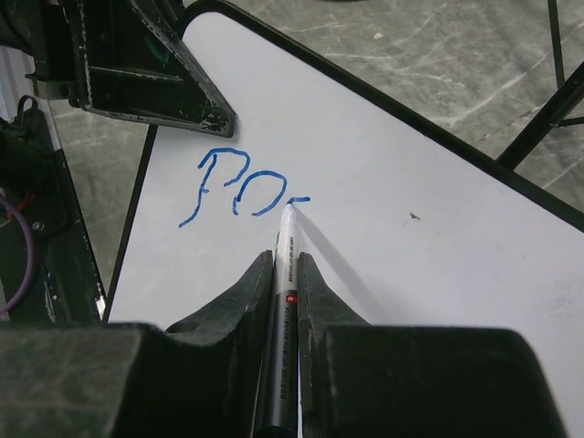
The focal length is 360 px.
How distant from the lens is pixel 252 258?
220 mm

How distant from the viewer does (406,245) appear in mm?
180

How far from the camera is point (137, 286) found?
272 mm

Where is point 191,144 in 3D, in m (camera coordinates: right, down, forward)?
(-0.064, -0.043, 0.212)

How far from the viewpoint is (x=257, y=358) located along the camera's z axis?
95 mm

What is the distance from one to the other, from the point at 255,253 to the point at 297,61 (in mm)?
110

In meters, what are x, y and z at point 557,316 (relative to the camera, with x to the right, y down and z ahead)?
(0.122, 0.047, 0.168)

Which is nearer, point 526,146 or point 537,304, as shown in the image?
point 537,304

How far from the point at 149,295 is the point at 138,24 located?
18.3 centimetres

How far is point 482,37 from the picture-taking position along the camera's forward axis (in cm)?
41.2

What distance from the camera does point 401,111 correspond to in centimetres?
16.1

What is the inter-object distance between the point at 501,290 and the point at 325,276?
89mm

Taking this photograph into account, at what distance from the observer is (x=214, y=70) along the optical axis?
0.612ft

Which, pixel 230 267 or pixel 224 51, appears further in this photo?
pixel 230 267

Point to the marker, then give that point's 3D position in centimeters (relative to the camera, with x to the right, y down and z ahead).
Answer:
(282, 274), at (-0.6, 2.1, 13.1)

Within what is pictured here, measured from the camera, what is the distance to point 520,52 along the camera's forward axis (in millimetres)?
398

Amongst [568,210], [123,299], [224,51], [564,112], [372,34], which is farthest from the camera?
[372,34]

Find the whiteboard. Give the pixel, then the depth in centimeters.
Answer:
(438,237), 17.3 centimeters

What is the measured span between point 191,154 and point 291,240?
9.8cm
